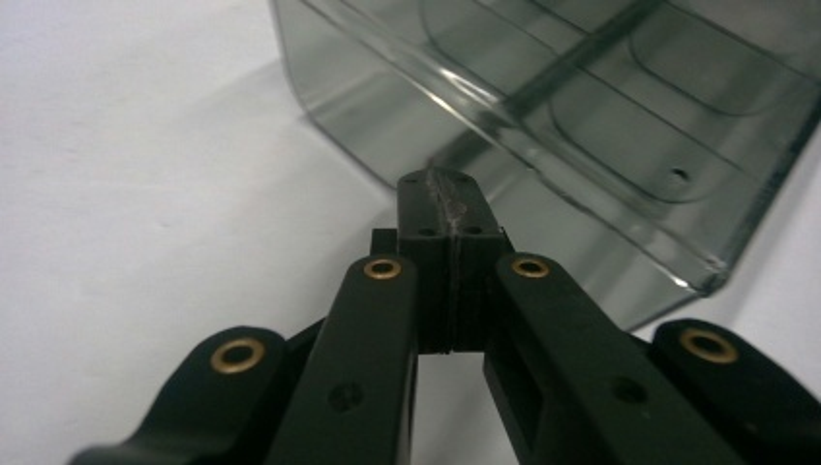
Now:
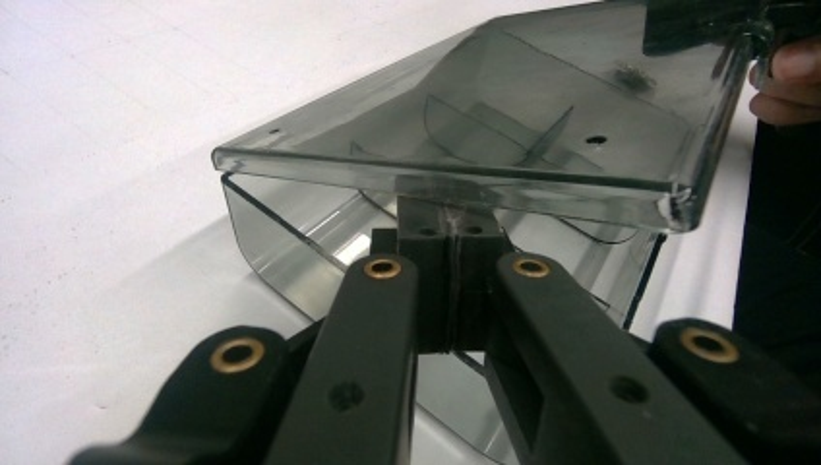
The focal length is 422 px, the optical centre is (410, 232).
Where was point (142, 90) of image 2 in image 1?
out of view
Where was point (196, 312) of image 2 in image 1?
[242, 151]
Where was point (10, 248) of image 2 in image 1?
[56, 74]
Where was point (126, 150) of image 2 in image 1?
out of view
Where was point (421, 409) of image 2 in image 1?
hidden
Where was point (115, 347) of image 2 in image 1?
[158, 177]
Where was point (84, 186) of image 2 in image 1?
[128, 18]
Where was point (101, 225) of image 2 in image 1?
[145, 57]
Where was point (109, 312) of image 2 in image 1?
[152, 143]
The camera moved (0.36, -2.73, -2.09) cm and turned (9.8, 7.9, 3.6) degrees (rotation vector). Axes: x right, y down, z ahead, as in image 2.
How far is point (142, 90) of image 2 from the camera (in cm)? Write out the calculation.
Same point in image 1: out of view, so can't triangulate
Depth by eye ≈ 21.8 cm
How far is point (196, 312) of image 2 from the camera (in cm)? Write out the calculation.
Same point in image 1: (242, 151)
Lens distortion: small
Corrected for the turn = (242, 151) rotated by (-9.8, -7.9, -3.6) degrees = (171, 234)
Parallax in y = 234 − 312 = -78 px
Pixels from centre = 234 − 232 = 2 px
Depth = (focal length × move down − pixels from centre × move ahead) ÷ parallax = (422 × (-2.73) − 2 × (-2.09)) ÷ (-78) = (-1152.06 − (-4.18)) ÷ (-78) = -1147.88 ÷ (-78) = 14.7 cm
